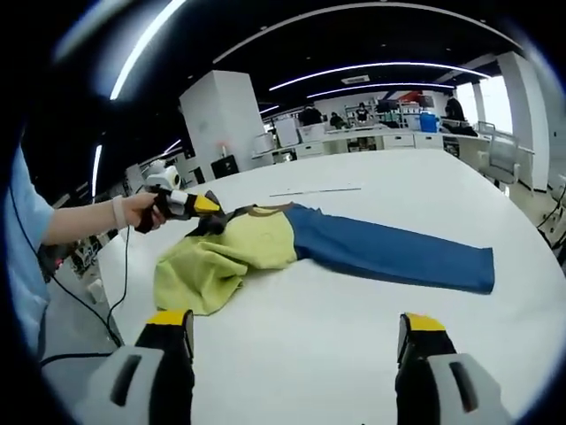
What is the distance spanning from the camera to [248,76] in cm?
244.5

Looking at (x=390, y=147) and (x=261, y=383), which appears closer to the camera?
(x=261, y=383)

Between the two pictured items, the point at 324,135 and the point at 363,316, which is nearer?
the point at 363,316

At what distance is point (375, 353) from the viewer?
128 mm

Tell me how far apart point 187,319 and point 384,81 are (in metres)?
6.25

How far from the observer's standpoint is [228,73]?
2.13 meters

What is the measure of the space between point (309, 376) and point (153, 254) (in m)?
0.55

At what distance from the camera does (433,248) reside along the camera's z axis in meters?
0.21

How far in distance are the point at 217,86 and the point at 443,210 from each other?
10.017ft

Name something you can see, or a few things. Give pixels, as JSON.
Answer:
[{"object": "light blue short sleeve", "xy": [19, 233]}, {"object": "thin black cable", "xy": [126, 273]}, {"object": "pale wristband", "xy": [118, 210]}]

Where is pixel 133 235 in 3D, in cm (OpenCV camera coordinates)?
(-86.9, 5.1, 74.8)

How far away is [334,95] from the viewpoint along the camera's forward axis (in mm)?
4617

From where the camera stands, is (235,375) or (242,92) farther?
(242,92)

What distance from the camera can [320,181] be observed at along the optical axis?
587 mm

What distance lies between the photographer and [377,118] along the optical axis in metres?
4.06

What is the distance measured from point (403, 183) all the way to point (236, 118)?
108.35 inches

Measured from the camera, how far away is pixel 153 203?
284mm

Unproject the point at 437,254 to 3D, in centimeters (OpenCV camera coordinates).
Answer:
(19.7, 3.8, 19.7)
